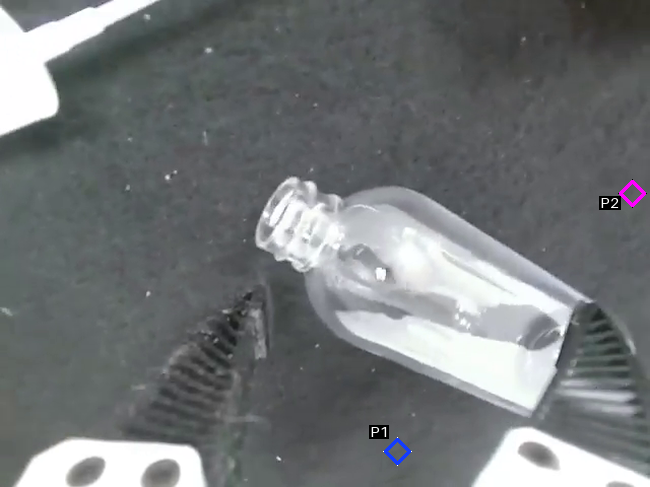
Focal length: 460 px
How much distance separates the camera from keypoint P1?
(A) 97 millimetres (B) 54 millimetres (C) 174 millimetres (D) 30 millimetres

(C) 174 millimetres

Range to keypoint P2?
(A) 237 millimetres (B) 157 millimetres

(B) 157 millimetres

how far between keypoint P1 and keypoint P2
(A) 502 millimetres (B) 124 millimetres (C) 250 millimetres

(B) 124 millimetres

